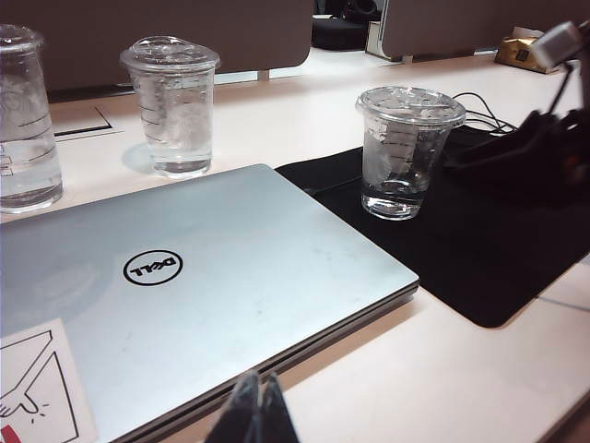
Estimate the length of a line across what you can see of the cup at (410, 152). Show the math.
True span ≈ 12.6 cm
Endpoints: (410, 88), (410, 218)
Apparent span = 218 - 88 = 130 px
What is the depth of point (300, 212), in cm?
38.3
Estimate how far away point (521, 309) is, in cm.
32.3
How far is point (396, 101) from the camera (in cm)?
38.0
